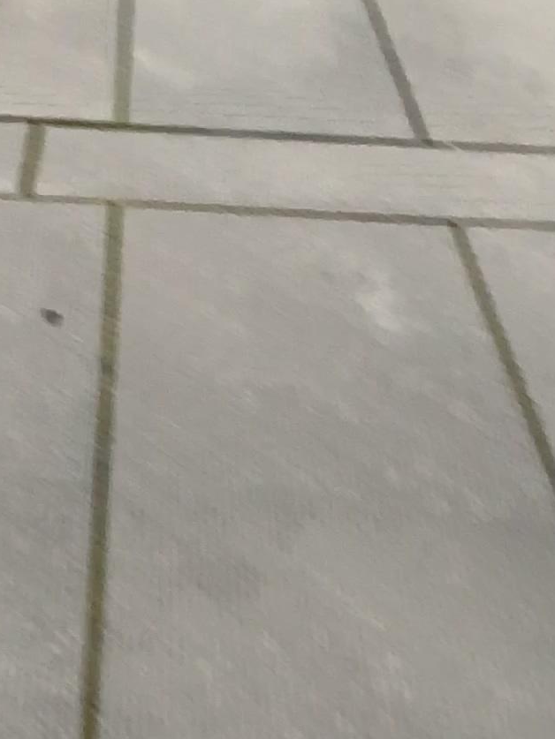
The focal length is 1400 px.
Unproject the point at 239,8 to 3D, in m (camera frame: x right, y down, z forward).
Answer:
(-0.11, -1.09, 4.17)

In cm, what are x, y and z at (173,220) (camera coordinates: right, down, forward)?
(-22, -32, 296)

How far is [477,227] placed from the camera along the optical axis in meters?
3.10

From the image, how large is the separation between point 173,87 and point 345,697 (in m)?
2.06

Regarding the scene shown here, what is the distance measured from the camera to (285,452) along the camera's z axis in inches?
92.2

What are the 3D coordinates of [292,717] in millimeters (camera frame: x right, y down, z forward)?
(18, 450, 1866)

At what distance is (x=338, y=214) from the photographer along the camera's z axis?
10.1ft

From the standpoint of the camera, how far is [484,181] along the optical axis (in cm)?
330

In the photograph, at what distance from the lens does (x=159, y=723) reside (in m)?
1.83

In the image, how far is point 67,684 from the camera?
1.86 m

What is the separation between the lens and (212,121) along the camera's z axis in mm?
3419

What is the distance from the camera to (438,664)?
1.98 m

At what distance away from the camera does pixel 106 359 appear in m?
2.50
